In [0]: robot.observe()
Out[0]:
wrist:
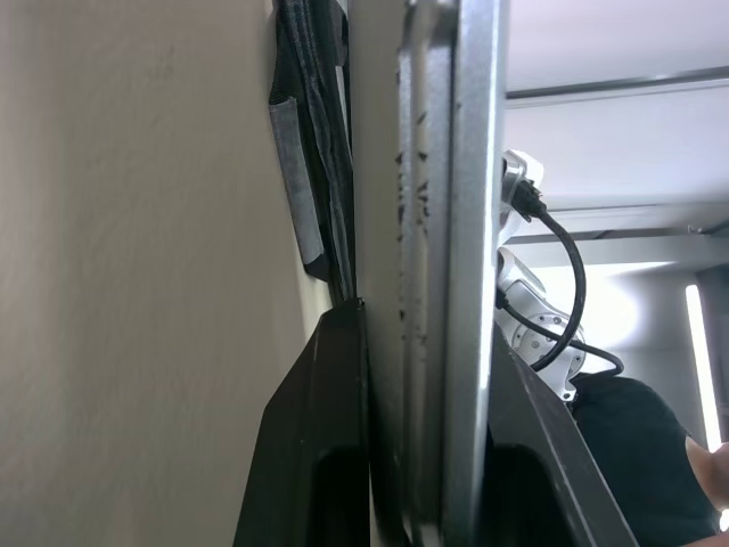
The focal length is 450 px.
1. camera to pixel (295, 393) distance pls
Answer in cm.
about 6.8 cm
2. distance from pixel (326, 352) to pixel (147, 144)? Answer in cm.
about 6.0 cm
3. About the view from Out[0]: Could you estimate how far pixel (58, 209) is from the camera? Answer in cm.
about 7.3 cm
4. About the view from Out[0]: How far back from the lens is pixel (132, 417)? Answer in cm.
about 8.4 cm
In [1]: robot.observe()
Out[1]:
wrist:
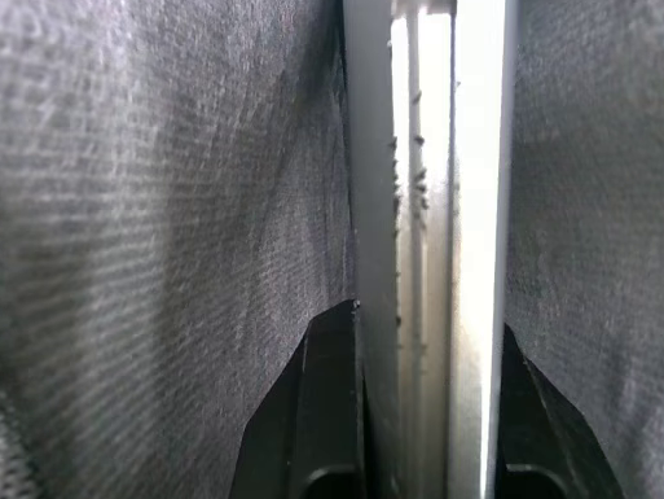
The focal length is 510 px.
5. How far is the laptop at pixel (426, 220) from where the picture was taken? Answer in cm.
about 5.6 cm
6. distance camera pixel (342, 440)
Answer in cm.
about 6.1 cm
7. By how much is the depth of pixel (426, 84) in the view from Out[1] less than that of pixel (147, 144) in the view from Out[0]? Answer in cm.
3.8 cm
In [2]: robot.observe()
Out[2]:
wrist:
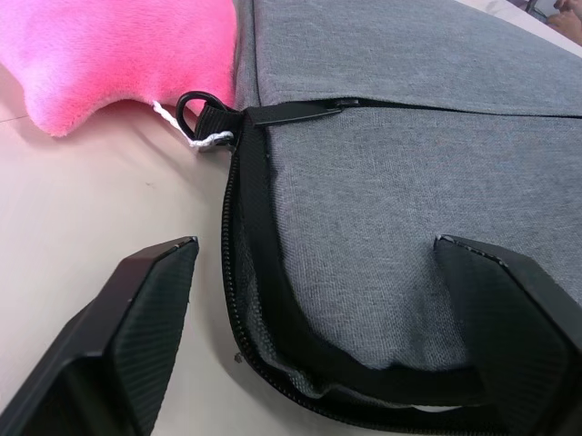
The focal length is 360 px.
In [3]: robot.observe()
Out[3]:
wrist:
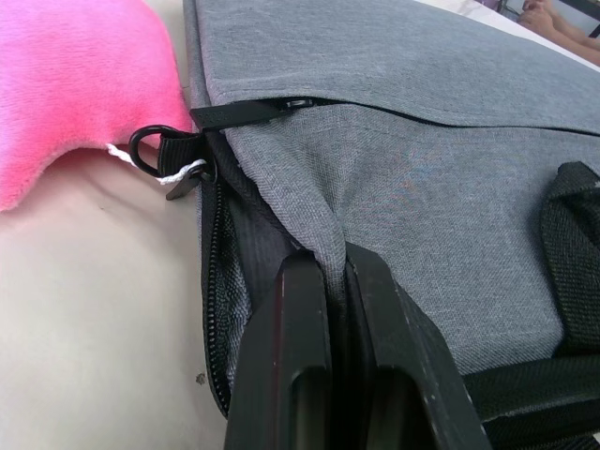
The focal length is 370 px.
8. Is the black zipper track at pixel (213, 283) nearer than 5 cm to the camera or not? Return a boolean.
false
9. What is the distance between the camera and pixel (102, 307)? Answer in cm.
about 11.5 cm
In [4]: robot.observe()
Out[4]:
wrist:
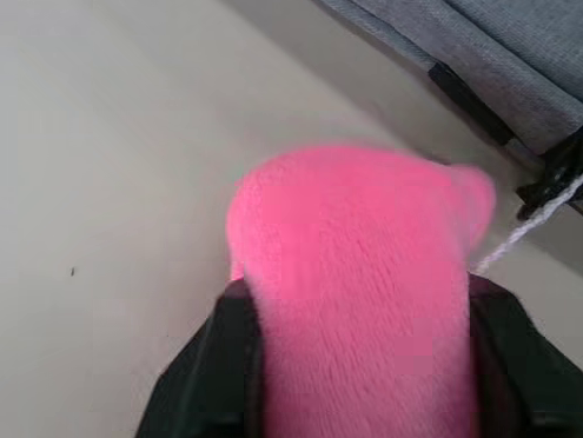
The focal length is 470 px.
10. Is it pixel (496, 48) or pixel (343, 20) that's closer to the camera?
pixel (496, 48)
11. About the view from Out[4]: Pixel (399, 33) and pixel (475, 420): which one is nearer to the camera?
pixel (475, 420)
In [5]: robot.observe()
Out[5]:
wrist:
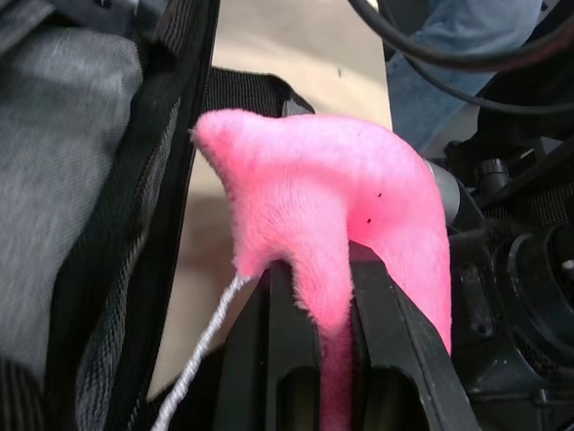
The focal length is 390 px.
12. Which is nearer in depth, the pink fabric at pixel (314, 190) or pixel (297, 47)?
the pink fabric at pixel (314, 190)
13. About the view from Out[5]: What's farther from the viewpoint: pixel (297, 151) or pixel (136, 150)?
pixel (136, 150)
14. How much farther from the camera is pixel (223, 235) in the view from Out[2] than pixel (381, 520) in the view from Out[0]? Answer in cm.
4.4 cm
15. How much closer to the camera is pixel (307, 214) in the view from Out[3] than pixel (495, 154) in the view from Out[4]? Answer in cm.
5.2 cm
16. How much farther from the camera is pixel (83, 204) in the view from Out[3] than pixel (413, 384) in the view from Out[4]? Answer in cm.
7.3 cm
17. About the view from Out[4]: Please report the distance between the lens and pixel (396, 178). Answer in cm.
about 8.5 cm
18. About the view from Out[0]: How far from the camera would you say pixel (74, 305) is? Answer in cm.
about 7.4 cm
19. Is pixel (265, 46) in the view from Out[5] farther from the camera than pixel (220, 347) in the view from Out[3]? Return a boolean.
true
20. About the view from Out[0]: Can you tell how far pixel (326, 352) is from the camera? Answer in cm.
about 7.1 cm
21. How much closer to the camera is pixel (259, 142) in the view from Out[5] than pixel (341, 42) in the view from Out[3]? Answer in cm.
6.6 cm
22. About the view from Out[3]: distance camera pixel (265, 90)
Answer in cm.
about 12.1 cm
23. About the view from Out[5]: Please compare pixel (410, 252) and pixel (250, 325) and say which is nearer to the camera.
pixel (250, 325)
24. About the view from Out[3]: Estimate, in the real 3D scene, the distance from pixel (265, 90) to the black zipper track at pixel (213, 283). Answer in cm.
about 6.6 cm
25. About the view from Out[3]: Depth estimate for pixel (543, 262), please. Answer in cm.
about 11.2 cm
